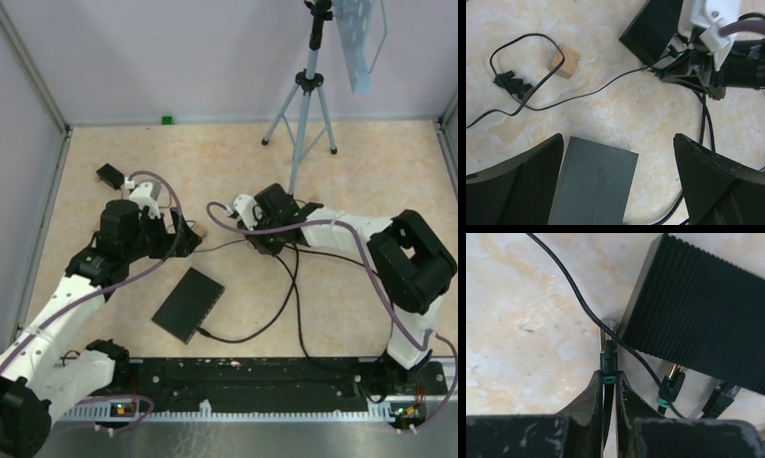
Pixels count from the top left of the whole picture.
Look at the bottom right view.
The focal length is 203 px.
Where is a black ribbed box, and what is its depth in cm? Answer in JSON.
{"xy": [722, 322], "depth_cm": 12.0}
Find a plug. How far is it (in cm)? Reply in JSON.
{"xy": [609, 356], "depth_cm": 13.2}
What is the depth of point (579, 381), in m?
0.156
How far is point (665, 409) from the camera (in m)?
0.153
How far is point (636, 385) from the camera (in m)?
0.159
